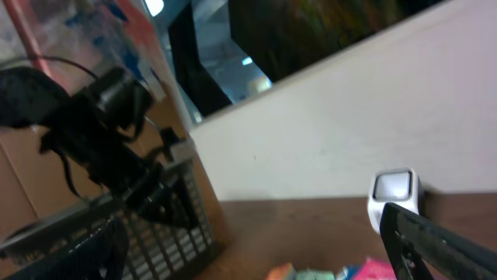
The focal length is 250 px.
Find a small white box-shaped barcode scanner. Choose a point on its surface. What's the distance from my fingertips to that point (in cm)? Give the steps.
Where the fingertips would meet: at (245, 231), depth ≈ 9.5 cm
Small white box-shaped barcode scanner: at (397, 189), depth ≈ 49.6 cm
Forward = object depth - fingertip depth = 49.6 - 9.5 = 40.1 cm
Right of the fingertips ≈ 30.1 cm
Down from the fingertips ≈ 6.5 cm
Total distance = √(forward² + right² + down²) = √(40.1² + 30.1² + 6.5²) = 50.6 cm
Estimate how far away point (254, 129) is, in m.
0.878
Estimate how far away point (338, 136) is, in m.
0.672
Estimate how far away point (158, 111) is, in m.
1.122
